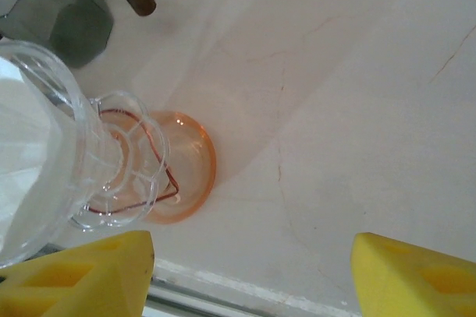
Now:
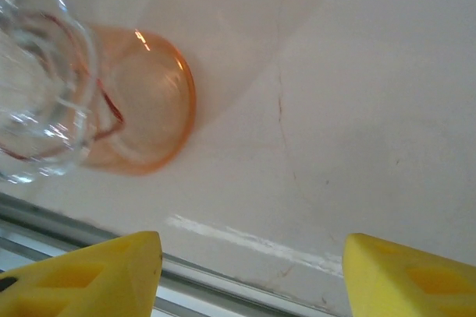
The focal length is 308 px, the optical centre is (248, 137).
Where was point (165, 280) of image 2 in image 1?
[184, 310]
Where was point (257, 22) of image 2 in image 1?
[262, 109]
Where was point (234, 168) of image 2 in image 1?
[244, 217]
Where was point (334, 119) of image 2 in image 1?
[319, 181]
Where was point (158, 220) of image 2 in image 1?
[180, 259]
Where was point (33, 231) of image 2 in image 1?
hidden
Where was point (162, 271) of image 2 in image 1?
[183, 303]
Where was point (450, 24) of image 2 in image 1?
[395, 119]
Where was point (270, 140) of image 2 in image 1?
[272, 196]
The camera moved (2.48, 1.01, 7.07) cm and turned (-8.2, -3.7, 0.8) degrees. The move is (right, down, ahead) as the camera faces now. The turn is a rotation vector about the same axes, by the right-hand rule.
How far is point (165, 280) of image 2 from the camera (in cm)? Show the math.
Match in image 1: (184, 310)
Lens distortion: small
With the camera's turn undone = (184, 310) rotated by (8.2, 3.7, -0.8) degrees = (210, 255)
Disparity in x = 210 - 165 = 45 px
Pixels from centre = 210 - 248 = -38 px
Depth = (focal length * move right - pixels from centre * move ahead) / disparity = (308 * 2.48 - (-38) * 7.07) / 45 = (763.84 - (-268.66)) / 45 = 1032.5 / 45 = 22.9 cm
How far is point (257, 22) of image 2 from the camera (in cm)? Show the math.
Match in image 1: (262, 109)
Lens distortion: small
With the camera's turn undone = (262, 109) rotated by (8.2, 3.7, -0.8) degrees = (282, 63)
Disparity in y = 63 - 22 = 41 px
Pixels from centre = 63 - 137 = -74 px
Depth = (focal length * move down - pixels from centre * move ahead) / disparity = (308 * 1.01 - (-74) * 7.07) / 41 = (311.08 - (-523.18)) / 41 = 834.26 / 41 = 20.3 cm
